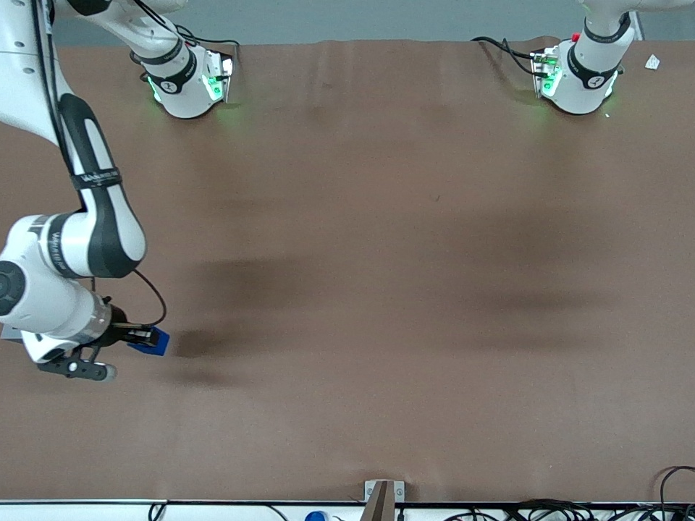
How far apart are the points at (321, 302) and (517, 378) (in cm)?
46.8
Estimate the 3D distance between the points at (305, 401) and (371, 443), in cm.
16.6
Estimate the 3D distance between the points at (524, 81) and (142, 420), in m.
1.269
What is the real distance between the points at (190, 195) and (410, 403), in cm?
75.2
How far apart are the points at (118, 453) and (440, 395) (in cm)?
68.8
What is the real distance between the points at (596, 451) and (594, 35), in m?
0.903
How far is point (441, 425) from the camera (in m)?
1.006
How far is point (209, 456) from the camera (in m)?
0.993
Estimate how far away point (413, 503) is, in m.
0.948
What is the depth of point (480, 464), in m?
0.979
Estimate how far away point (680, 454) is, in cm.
97.8
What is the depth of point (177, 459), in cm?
99.3
